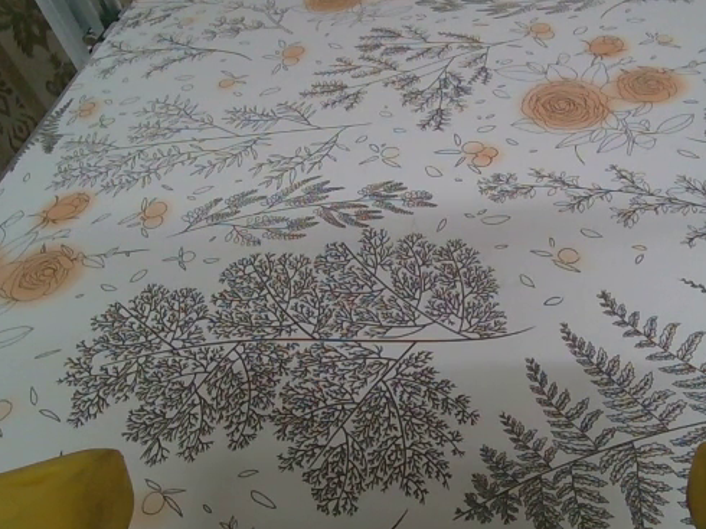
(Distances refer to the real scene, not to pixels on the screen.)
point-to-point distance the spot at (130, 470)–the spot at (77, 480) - 104 mm
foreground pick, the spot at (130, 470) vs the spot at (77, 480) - The spot at (77, 480)
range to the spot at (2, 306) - 233 mm
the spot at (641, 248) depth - 197 mm
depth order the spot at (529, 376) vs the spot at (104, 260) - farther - The spot at (104, 260)
